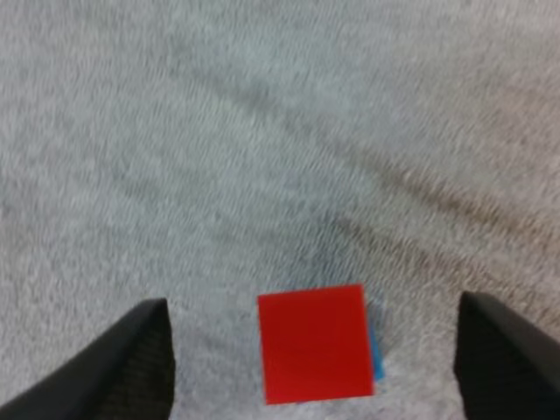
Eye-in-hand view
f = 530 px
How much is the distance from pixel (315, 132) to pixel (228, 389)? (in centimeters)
13.3
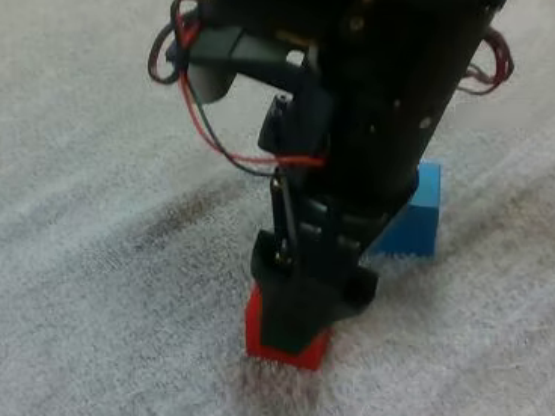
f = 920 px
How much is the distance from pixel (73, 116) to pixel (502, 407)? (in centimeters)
35.2
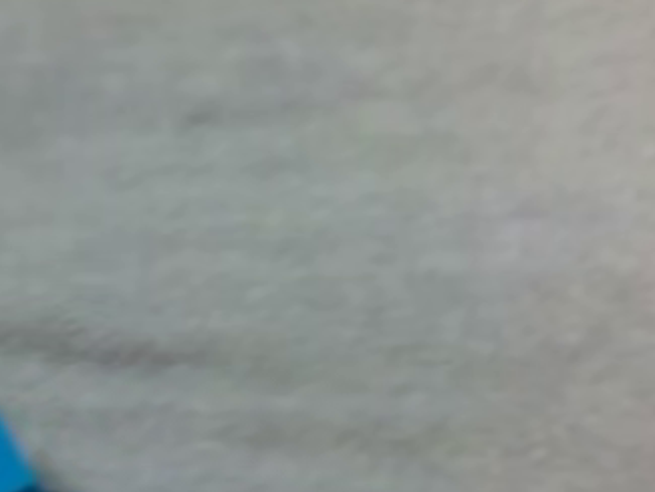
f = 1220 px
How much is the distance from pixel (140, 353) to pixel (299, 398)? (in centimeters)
6.6
